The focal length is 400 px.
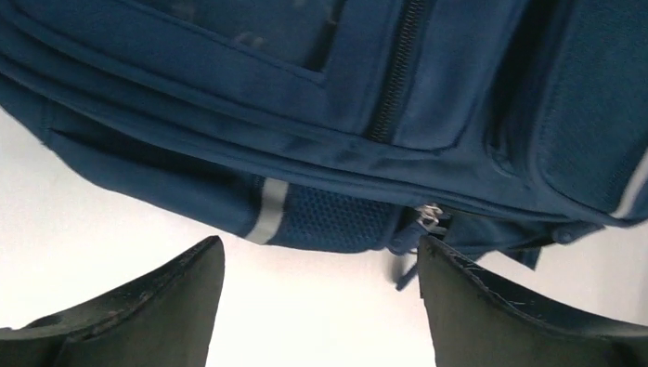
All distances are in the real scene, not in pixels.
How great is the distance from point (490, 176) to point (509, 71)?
0.165 feet

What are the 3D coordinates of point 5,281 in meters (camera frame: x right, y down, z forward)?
(-0.153, 0.047, 0.188)

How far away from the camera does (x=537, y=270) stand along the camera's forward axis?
0.322m

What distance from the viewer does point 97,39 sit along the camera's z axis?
13.1 centimetres

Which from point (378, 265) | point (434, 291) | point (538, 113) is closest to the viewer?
point (434, 291)

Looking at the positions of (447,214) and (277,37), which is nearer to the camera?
(277,37)

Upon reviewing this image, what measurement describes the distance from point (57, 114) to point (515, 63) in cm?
19.4

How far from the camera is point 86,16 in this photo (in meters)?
0.129

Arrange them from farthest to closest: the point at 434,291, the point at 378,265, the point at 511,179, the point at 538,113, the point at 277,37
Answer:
1. the point at 378,265
2. the point at 511,179
3. the point at 538,113
4. the point at 277,37
5. the point at 434,291

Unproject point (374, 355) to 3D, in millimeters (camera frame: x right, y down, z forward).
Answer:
(36, 121, 275)

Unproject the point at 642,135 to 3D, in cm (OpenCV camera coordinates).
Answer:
(16.0, -2.4, 19.9)

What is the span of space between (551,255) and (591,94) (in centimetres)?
18.8

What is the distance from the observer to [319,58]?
0.149 metres

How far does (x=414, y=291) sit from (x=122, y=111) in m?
0.217

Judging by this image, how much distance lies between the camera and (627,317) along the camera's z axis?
381 millimetres

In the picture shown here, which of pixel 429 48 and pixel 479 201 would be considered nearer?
pixel 429 48

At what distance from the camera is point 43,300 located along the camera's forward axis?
195mm

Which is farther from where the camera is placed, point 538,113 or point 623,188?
point 623,188

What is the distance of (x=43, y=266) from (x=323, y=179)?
145 mm

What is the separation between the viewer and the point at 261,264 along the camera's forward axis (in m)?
0.234

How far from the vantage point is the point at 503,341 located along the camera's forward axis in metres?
0.076

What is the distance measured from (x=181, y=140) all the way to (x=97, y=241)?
90 mm

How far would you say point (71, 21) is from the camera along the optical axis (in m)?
0.128
